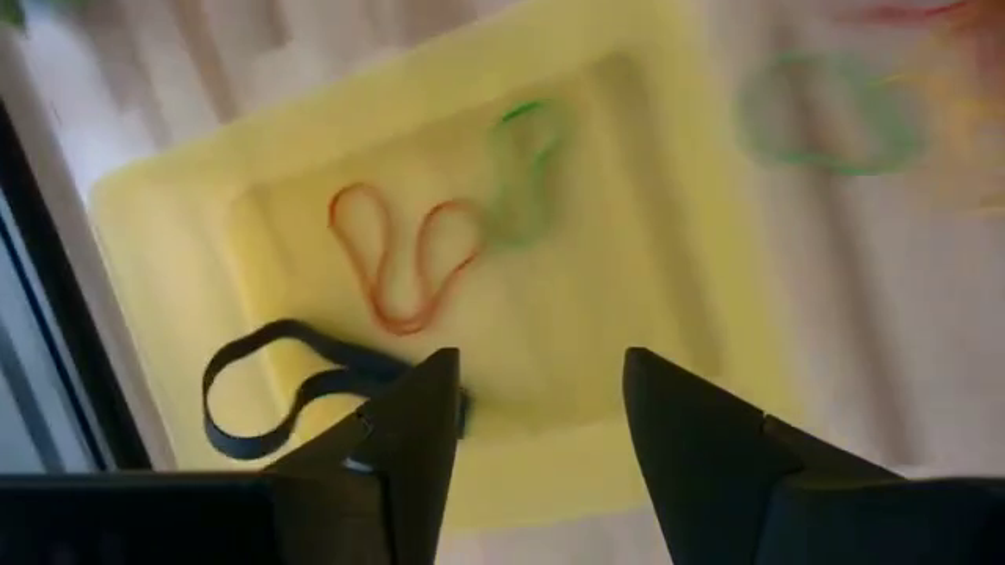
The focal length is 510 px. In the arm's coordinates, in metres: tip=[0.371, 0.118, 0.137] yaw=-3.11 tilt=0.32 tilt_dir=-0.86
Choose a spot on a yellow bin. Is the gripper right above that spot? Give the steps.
Yellow bin: pixel (639, 273)
Going straight down, the gripper lands at: (589, 297)
Offset right in the picture ≈ 0.024 m
Offset up in the picture ≈ 0.012 m
Picture right, in the arm's axes = (cos(yaw), sin(yaw)) = (cos(-3.11), sin(-3.11)) = (-1.000, -0.032)
Picture up, in the arm's axes = (-sin(yaw), cos(yaw)) = (0.032, -1.000)
Move = offset right × picture right + offset up × picture up = 0.024 × (-1.000, -0.032) + 0.012 × (0.032, -1.000) = (-0.024, -0.013) m
Goal = tip + move = (0.371, 0.118) + (-0.024, -0.013) = (0.347, 0.105) m
Length of the move = √((-0.024)² + (-0.013)²) = 0.027 m
Lined up (within 0.02 m)? 0.027 ≥ 0.02, so no
